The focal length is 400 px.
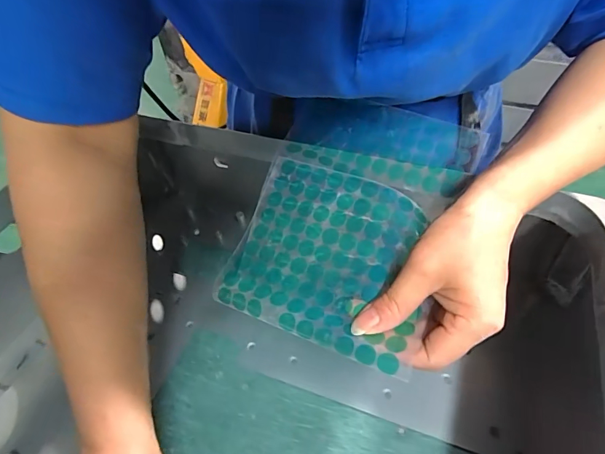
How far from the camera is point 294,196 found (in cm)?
28.8

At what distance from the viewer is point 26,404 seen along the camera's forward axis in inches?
13.88

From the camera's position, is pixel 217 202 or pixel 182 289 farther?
pixel 217 202

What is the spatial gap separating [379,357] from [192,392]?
0.188 m

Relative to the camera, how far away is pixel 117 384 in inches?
9.48

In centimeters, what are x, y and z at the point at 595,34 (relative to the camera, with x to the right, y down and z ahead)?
(19.9, -13.1, 26.0)

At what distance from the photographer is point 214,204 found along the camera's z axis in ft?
1.530

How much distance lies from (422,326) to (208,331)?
21.2cm

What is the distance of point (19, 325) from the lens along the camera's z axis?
38.3 cm

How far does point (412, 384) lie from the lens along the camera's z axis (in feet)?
1.039

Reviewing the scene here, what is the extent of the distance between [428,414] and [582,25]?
297mm

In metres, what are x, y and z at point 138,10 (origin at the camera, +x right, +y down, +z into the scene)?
(-0.103, -0.137, 0.255)

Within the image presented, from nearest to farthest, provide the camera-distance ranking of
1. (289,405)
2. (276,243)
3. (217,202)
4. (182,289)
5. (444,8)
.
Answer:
1. (444,8)
2. (276,243)
3. (289,405)
4. (182,289)
5. (217,202)

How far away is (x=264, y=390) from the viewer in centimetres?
33.2

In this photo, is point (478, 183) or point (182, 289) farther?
point (182, 289)

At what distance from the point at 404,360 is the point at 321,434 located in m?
0.133

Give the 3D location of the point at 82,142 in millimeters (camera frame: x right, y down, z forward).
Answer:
(-141, -54, 264)

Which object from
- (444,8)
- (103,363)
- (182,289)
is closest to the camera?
(444,8)

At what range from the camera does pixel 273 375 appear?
340 millimetres

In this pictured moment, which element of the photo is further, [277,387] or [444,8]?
[277,387]

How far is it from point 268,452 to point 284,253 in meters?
0.150

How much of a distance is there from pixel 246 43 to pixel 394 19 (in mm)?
89

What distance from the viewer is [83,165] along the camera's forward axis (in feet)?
0.870
